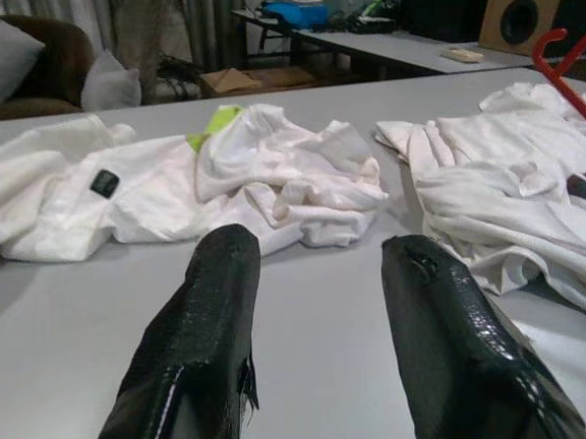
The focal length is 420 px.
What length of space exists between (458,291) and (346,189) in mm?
297

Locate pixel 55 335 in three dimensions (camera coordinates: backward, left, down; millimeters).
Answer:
(-256, 150, 74)

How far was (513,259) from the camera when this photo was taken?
285 millimetres

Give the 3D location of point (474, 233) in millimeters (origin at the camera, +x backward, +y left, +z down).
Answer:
(-301, -132, 10)

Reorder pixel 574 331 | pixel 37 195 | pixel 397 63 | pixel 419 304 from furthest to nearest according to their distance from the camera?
1. pixel 397 63
2. pixel 37 195
3. pixel 574 331
4. pixel 419 304

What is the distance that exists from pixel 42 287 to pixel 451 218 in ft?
1.017

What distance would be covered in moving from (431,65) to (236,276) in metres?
1.016

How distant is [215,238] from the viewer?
91 millimetres

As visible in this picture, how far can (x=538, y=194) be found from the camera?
34.6 cm

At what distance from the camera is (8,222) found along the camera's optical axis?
1.079 feet

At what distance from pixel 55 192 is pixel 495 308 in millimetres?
406

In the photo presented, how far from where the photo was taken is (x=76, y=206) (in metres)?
0.378

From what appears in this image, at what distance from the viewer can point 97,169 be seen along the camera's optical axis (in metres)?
0.422

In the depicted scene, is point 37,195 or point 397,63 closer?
point 37,195

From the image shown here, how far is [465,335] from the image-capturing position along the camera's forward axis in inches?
2.47

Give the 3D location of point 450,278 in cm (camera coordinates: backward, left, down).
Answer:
(-7.3, -2.8, 1.1)

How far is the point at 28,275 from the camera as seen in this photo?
0.306 m

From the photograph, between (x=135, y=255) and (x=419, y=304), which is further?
(x=135, y=255)

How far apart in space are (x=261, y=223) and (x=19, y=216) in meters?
0.204

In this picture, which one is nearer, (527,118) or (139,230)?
(139,230)

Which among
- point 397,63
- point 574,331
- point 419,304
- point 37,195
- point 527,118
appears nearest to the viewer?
point 419,304

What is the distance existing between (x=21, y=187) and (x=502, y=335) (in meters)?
0.416

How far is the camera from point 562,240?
0.284 meters
